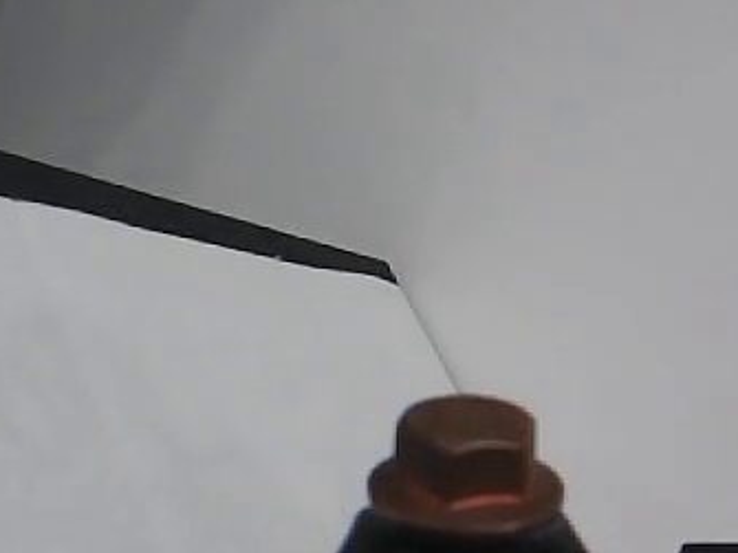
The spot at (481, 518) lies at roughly 4.0 inches from the camera.
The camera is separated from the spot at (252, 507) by 22.7 inches.
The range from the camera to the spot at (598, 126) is 32.0 inches.
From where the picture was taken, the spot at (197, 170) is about 41.8 inches away.
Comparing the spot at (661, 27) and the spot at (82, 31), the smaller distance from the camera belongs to the spot at (661, 27).
